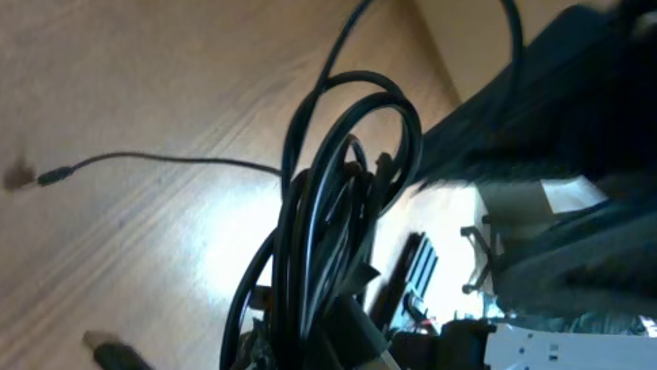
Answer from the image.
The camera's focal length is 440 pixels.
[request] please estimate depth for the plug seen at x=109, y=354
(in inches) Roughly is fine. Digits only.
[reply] 13
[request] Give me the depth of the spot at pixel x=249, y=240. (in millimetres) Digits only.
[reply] 457
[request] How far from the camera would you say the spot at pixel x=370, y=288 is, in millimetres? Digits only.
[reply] 605
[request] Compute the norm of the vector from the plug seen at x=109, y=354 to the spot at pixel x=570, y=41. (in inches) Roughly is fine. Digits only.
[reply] 14
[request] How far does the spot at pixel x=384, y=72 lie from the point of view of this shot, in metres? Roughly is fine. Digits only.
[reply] 0.71
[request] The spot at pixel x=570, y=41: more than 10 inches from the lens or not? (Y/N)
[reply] N
